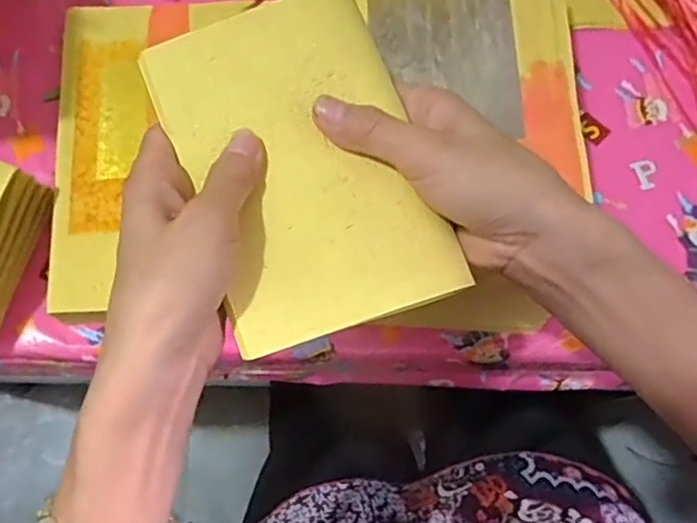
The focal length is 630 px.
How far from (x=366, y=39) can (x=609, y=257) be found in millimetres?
153

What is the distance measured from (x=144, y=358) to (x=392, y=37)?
0.833ft

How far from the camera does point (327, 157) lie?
29.6cm

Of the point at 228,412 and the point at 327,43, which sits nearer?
the point at 327,43

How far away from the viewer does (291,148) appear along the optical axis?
0.30 m

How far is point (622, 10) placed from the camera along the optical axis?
20.58 inches

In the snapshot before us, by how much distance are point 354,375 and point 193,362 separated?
24.2 centimetres

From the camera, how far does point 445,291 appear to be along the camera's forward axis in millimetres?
289

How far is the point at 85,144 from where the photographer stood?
0.43m

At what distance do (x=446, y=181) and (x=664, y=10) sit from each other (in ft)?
1.15

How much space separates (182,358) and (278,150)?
10.9cm

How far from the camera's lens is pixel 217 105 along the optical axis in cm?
30.1

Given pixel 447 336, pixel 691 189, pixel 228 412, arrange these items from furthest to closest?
pixel 228 412
pixel 691 189
pixel 447 336

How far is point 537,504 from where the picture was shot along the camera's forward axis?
1.832ft

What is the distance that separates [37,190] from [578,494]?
504 mm

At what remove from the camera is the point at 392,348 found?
43.2 cm

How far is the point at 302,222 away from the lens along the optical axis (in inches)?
11.28

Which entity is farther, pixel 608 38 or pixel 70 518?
pixel 608 38

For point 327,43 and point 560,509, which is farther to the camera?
point 560,509

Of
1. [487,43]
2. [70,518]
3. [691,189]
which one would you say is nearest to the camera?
[70,518]

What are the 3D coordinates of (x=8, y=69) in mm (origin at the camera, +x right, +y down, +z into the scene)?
(-267, -151, 470)

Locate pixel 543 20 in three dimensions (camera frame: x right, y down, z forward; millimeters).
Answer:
(118, -147, 402)

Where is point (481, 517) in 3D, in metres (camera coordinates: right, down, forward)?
(0.109, 0.214, 0.545)
